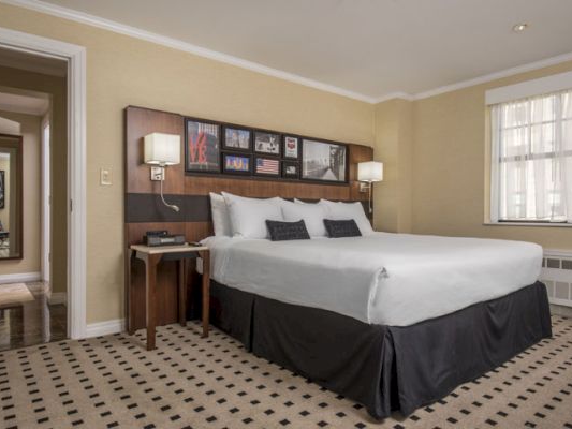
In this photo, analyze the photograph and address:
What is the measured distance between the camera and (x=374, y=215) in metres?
5.41

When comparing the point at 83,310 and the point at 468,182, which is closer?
the point at 83,310

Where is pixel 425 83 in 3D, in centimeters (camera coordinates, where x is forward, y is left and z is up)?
(474, -178, 167)

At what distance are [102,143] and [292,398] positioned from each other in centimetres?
260

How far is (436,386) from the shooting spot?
2.04 metres

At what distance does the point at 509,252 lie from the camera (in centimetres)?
277

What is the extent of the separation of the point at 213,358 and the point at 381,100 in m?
4.22

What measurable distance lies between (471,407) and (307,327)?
98 cm

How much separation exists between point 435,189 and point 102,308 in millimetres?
4172

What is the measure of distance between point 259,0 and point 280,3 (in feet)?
0.56

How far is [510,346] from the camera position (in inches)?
104

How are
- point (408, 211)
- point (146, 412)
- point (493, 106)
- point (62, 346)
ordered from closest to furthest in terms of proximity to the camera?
point (146, 412)
point (62, 346)
point (493, 106)
point (408, 211)

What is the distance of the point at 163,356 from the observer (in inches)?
108

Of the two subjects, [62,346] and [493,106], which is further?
[493,106]

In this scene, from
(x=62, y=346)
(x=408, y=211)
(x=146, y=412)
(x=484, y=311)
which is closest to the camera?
(x=146, y=412)

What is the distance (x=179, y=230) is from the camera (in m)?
3.59

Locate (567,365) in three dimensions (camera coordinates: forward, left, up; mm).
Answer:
(2515, -1921, -1030)

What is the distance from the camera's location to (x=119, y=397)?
2129mm

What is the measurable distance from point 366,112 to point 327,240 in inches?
109

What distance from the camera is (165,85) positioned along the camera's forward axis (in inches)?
143

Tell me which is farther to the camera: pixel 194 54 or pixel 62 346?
pixel 194 54

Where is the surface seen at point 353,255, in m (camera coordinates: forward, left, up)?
(2.17, -0.39, -0.24)

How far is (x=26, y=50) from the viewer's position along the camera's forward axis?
119 inches
